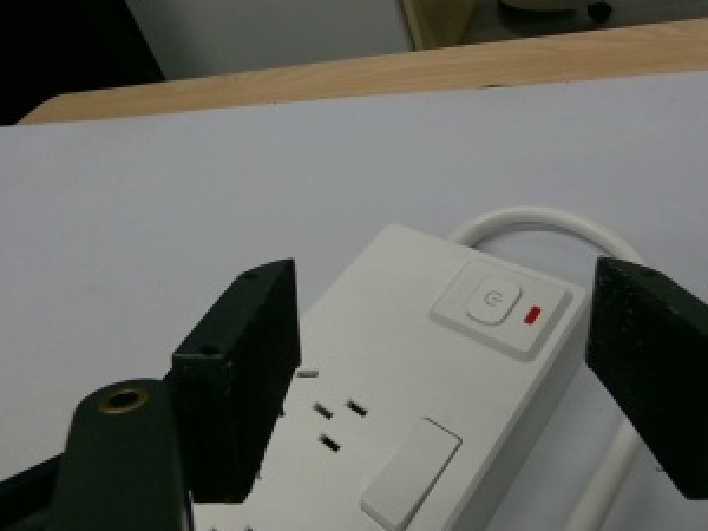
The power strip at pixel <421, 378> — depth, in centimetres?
It's about 15.3 centimetres away.
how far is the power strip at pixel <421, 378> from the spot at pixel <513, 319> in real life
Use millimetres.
~33 millimetres
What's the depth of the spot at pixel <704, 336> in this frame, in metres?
The depth is 0.069 metres.
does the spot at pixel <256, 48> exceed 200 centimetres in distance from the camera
no
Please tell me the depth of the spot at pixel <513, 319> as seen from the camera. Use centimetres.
Depth: 15.3 centimetres.
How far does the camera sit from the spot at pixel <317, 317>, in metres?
0.184 metres, roughly.
